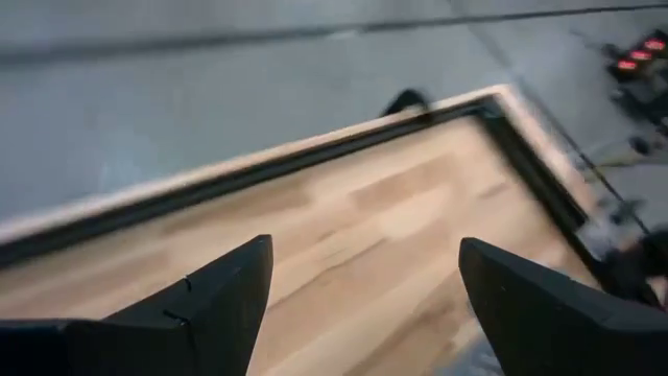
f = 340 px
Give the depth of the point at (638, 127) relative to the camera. 10.3 feet
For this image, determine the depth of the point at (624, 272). 1.8 feet
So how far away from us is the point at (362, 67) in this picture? 6.9 feet
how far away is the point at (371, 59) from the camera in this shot 7.1 feet
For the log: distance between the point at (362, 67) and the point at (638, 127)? 9.4 feet
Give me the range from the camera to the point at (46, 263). 1.0 feet
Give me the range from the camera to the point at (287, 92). 5.7 feet
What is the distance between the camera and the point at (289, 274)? 1.2 feet
